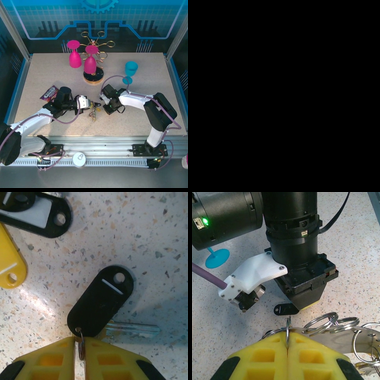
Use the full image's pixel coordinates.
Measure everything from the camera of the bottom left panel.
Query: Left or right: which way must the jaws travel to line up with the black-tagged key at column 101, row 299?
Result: My answer: right.
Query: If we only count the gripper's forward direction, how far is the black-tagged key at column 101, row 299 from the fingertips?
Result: Estimated 0.7 centimetres.
